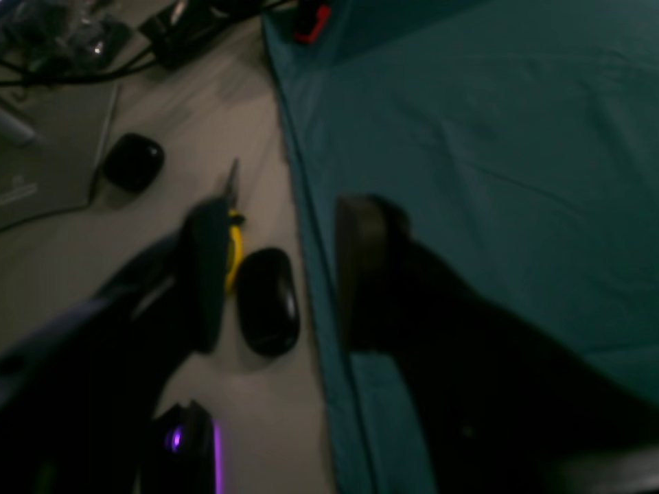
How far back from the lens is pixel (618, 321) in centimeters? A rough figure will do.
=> 31
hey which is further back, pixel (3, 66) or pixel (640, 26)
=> pixel (3, 66)
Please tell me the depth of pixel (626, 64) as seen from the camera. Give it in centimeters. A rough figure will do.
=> 38
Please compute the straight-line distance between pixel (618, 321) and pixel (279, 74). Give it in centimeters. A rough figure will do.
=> 44
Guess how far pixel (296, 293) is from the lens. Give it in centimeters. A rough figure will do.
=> 38
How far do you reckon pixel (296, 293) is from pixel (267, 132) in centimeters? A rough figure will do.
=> 21
